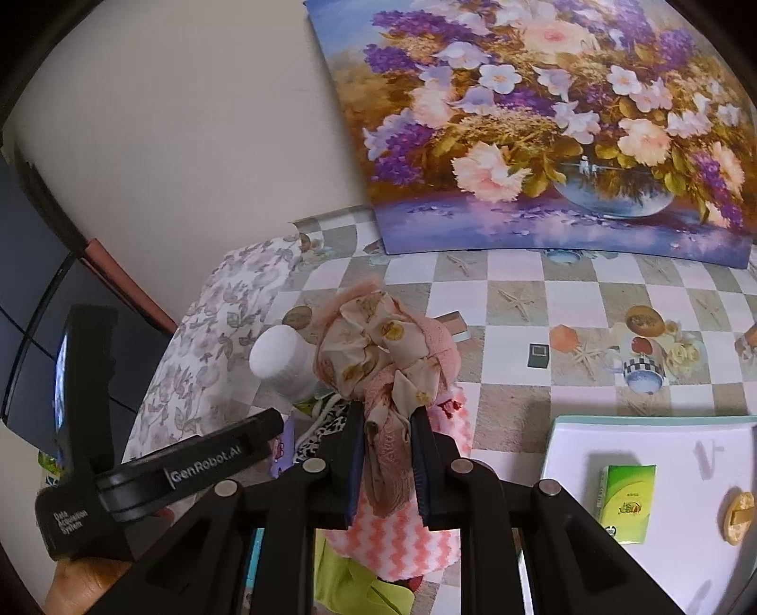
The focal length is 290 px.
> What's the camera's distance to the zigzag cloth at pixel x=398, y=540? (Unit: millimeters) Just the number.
174
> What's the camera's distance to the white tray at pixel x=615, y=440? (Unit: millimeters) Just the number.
173
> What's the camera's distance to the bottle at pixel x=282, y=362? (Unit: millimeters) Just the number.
216
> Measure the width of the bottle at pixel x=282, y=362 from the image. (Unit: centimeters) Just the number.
5
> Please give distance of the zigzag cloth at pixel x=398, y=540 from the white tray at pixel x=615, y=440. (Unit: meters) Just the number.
0.19
